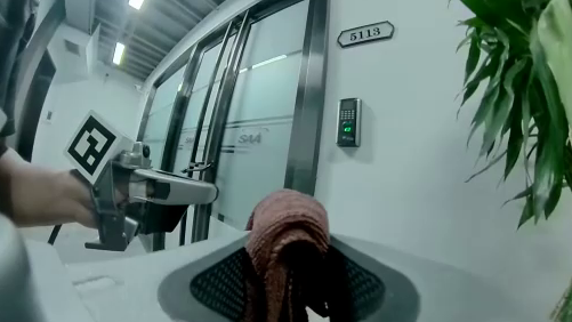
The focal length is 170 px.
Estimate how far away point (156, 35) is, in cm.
252.6
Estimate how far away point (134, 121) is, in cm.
350.6
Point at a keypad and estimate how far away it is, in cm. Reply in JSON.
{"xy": [348, 123], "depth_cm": 61.0}
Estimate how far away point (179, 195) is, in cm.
17.5
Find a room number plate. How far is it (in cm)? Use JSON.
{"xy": [365, 32], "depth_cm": 67.8}
